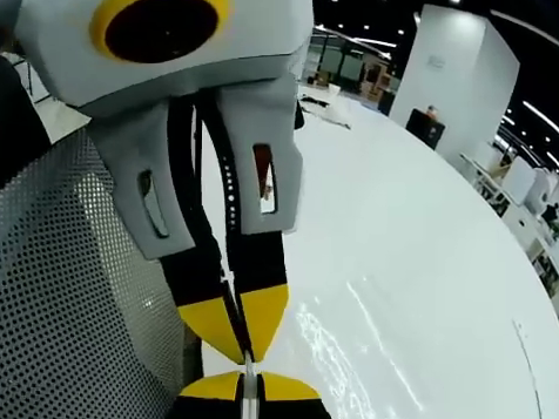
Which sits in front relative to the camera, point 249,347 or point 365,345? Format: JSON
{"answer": "point 249,347"}
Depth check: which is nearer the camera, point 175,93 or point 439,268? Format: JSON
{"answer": "point 175,93"}
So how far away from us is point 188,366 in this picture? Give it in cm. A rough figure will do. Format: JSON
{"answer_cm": 16}
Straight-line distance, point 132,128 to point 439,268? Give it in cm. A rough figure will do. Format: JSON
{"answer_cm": 43}
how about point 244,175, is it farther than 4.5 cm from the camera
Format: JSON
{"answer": true}
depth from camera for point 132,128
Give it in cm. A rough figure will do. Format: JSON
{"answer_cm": 8}
